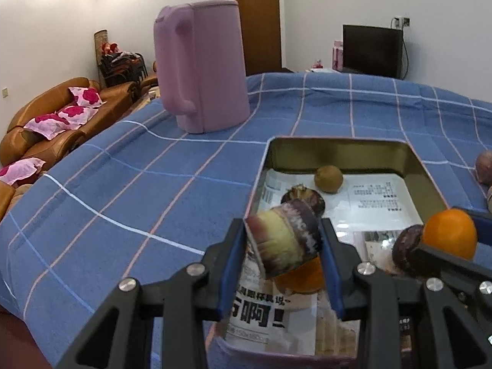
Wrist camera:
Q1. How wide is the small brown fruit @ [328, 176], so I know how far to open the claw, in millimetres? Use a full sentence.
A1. The breadth of the small brown fruit @ [328, 176] is about 28 millimetres.

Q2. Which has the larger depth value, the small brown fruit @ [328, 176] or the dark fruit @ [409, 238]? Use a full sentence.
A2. Out of the small brown fruit @ [328, 176] and the dark fruit @ [409, 238], the one further from the camera is the small brown fruit.

